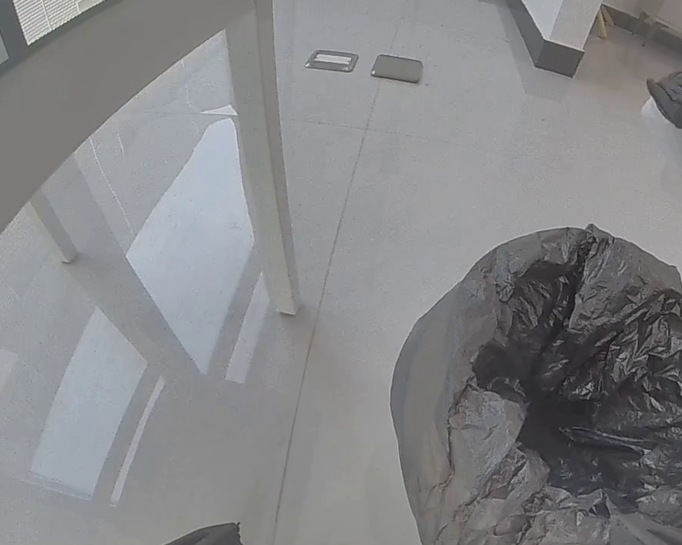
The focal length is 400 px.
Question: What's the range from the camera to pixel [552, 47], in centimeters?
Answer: About 104.2 cm.

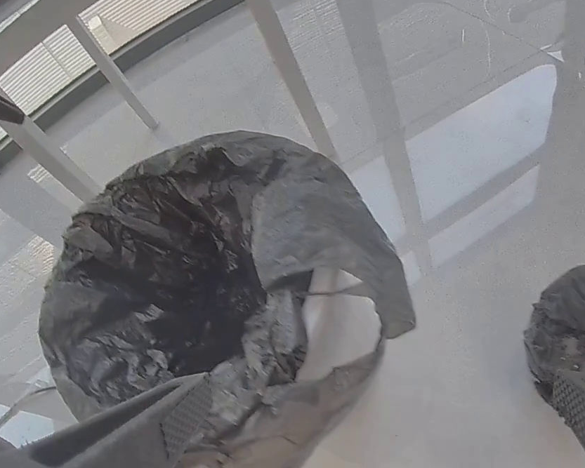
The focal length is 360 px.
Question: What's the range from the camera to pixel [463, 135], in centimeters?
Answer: About 48.3 cm.

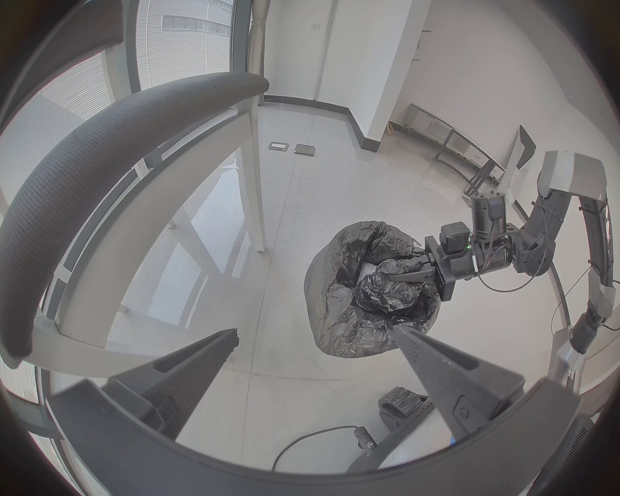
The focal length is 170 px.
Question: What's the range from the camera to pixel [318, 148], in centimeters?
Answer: About 99.8 cm.

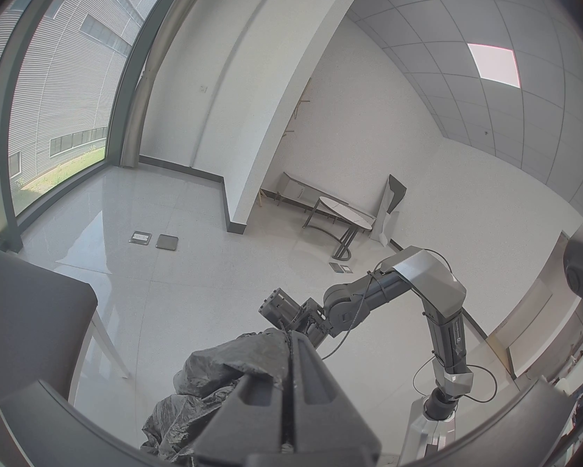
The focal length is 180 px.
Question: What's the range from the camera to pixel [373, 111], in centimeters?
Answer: About 244.4 cm.

